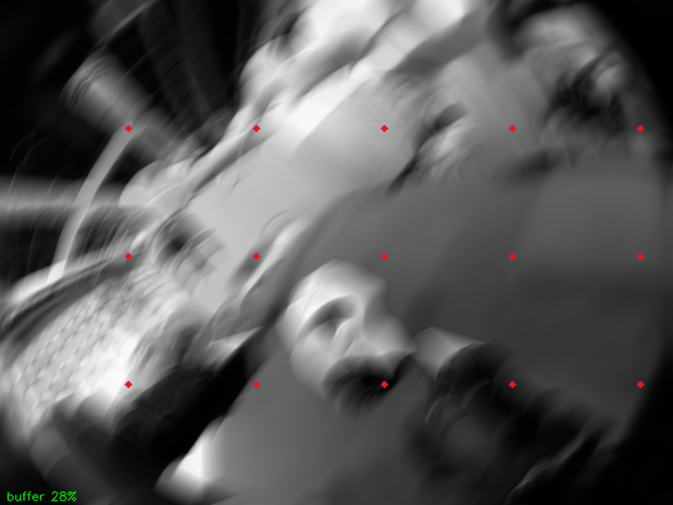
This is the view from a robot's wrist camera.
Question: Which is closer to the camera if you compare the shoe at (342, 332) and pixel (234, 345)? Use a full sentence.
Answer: In the comparison between the shoe at (342, 332) and pixel (234, 345), the closer to the camera is pixel (234, 345).

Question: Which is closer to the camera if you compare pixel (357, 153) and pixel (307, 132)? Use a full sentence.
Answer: Between pixel (357, 153) and pixel (307, 132), the one closer to the camera is pixel (307, 132).

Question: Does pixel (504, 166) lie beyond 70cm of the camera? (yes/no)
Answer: no

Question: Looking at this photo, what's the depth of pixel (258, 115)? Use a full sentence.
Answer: The camera sees pixel (258, 115) at a depth of 63.6cm.

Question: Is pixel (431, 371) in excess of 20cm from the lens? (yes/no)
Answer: no

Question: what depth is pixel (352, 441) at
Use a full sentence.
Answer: In camera coordinates, pixel (352, 441) has a depth of 20.4cm.

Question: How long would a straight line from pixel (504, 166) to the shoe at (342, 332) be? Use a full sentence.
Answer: distance from pixel (504, 166) to the shoe at (342, 332) is roughly 41.1cm

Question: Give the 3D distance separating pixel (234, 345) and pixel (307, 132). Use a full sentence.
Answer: Taking depth into account, pixel (234, 345) and pixel (307, 132) are 213.9cm apart.

